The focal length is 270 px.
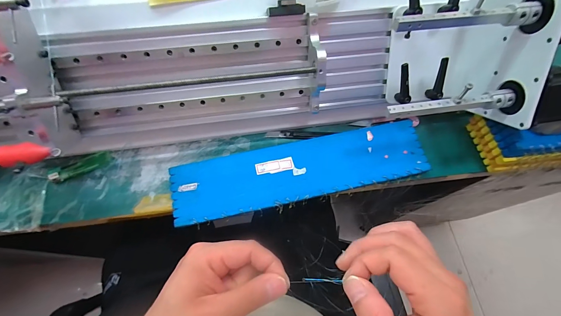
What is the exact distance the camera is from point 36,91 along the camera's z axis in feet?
0.856

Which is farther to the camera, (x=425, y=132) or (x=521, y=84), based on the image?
(x=425, y=132)

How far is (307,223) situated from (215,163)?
0.893ft

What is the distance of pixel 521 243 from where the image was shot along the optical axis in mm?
1173

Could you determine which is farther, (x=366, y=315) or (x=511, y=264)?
(x=511, y=264)

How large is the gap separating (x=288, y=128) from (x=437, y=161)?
8.80 inches

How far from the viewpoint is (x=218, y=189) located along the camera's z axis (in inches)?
13.69

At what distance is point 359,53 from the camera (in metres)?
0.370

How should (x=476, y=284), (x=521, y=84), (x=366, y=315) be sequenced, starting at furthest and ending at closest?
(x=476, y=284), (x=521, y=84), (x=366, y=315)

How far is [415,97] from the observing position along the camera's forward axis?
0.386 m

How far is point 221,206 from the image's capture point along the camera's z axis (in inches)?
13.36

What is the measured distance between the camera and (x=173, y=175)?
0.353 meters

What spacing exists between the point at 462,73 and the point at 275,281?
36.6 cm

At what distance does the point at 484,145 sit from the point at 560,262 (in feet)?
3.756

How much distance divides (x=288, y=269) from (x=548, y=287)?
4.000 feet

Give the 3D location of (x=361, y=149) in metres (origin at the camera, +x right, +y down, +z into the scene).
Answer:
(0.116, -0.012, 0.385)

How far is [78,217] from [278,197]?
0.832 feet

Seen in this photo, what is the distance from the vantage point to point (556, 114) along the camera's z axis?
12.44 inches

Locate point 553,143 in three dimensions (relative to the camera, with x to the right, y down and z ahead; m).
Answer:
(0.358, -0.018, 0.355)

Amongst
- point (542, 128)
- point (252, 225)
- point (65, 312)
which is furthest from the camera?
point (252, 225)

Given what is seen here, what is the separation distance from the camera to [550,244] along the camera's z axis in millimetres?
1116

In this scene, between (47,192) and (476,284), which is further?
(476,284)

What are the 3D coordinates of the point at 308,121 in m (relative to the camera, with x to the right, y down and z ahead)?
(0.041, -0.053, 0.400)
